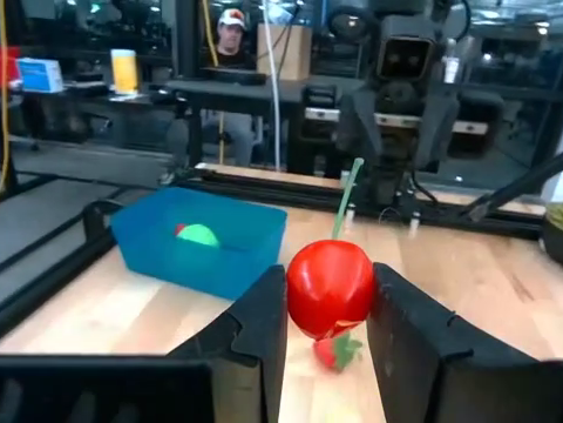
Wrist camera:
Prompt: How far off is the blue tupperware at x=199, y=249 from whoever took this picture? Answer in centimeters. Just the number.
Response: 40.4

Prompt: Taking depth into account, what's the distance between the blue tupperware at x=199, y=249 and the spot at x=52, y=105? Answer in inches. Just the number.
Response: 154.2

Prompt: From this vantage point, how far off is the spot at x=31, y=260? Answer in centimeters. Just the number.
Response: 183.2

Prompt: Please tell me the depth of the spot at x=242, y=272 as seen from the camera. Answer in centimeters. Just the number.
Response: 40.0

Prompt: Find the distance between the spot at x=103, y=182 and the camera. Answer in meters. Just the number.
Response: 2.859

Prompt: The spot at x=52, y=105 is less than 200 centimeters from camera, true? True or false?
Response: false

